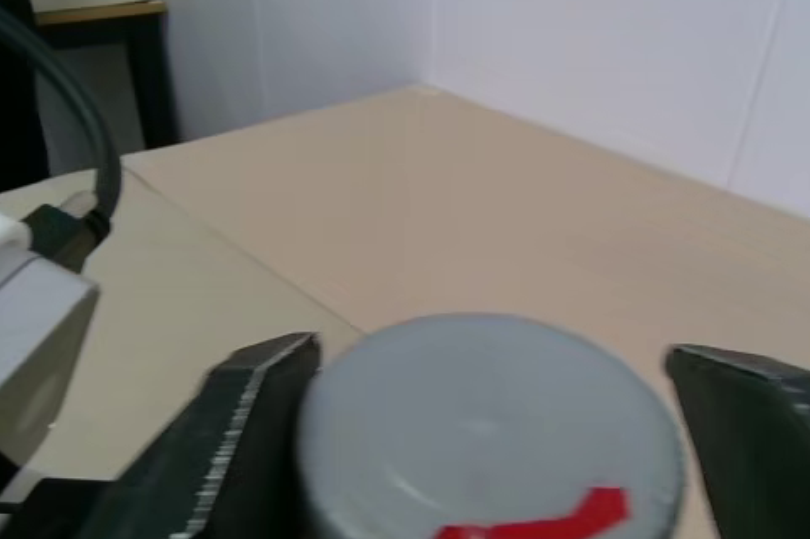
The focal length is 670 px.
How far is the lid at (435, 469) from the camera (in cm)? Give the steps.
True span ≈ 4.2 cm
Edges: (298, 437), (675, 527)
Span in the image = √((675 − 298)² + (527 − 437)²) = 388 px
Distance = focal length × true span / span in the image = 670 × 4.2 / 388 = 7.3 cm
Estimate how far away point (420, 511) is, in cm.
6.6
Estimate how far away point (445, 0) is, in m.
0.785
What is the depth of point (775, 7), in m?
0.556
